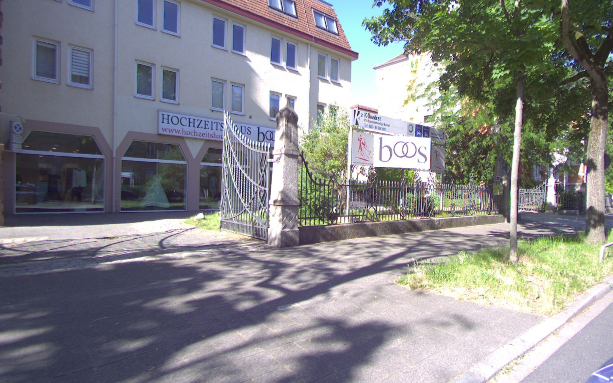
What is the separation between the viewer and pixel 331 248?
7642mm

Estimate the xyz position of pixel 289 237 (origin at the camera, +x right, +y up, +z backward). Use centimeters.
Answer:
(-35, -94, -771)

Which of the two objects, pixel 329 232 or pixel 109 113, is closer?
pixel 329 232

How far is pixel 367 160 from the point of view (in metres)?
11.7

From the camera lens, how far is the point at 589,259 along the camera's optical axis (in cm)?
674

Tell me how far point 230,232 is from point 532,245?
23.2ft

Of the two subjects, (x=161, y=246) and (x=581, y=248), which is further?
(x=581, y=248)

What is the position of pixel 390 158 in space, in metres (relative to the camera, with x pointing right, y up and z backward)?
(2.75, 1.03, -11.89)

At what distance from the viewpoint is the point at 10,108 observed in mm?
13373

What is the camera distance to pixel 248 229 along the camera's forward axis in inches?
347

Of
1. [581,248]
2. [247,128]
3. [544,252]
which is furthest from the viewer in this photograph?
[247,128]

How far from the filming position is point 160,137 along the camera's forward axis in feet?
54.7

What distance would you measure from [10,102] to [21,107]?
1.07 feet

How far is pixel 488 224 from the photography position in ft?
43.8

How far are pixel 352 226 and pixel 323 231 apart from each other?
0.97 meters

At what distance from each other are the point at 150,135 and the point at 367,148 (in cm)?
1016

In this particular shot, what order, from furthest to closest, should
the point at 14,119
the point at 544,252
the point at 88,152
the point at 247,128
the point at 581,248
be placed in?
the point at 247,128 > the point at 88,152 > the point at 14,119 > the point at 581,248 > the point at 544,252

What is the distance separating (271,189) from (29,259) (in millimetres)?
4284

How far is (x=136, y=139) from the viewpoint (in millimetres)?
16156

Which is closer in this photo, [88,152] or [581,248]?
[581,248]

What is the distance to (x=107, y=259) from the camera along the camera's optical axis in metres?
5.95

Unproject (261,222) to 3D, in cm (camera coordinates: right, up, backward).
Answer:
(-109, -73, -894)

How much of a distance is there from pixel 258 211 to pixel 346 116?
547cm
